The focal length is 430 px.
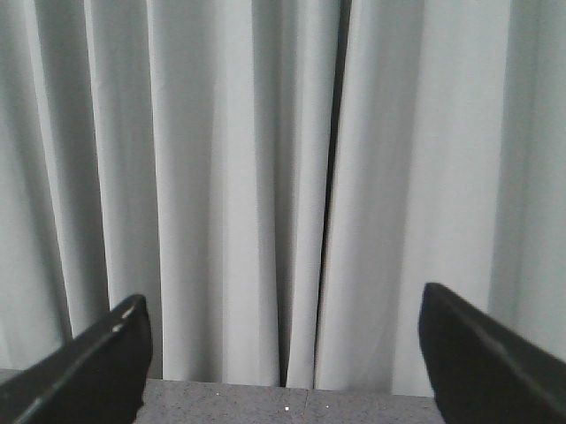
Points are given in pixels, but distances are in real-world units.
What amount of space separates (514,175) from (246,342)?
0.453 m

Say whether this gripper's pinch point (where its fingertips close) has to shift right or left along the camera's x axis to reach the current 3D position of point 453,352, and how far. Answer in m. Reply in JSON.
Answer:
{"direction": "right", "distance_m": 0.034}

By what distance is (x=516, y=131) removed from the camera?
1.898ft

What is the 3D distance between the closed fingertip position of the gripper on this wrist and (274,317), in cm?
56.7

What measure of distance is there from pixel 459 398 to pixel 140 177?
0.646 m

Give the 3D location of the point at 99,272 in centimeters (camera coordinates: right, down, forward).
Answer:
(-29.9, 11.7, 72.6)

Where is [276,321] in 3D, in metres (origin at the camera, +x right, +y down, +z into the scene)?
(-0.006, 0.183, 0.669)

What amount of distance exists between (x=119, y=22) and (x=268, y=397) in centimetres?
58.0

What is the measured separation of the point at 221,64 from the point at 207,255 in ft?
0.957

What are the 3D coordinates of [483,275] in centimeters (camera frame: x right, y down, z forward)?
(28.0, 10.1, 60.6)

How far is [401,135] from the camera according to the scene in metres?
0.626

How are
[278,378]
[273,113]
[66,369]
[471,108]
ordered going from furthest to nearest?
[278,378] > [273,113] > [471,108] > [66,369]

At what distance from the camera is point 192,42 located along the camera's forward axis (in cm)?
62.4

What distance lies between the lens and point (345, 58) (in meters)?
0.611

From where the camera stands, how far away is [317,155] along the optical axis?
2.002ft

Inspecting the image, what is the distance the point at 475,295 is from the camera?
2.022 ft

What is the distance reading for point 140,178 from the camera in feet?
2.233

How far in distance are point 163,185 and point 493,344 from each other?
0.593m

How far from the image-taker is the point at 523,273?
0.634m

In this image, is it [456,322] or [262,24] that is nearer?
[456,322]

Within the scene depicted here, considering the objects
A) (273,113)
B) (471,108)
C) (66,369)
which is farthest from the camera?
(273,113)

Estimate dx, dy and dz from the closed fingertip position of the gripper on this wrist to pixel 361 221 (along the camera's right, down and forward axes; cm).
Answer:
(11.3, -0.4, 50.8)

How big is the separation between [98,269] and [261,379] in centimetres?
31.9

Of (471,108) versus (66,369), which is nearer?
(66,369)

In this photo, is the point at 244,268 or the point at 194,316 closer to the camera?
the point at 244,268

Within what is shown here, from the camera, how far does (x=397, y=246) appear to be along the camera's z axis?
660 mm

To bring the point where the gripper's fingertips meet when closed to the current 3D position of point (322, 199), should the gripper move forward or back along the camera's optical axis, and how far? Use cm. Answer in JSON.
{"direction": "forward", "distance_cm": 50.7}
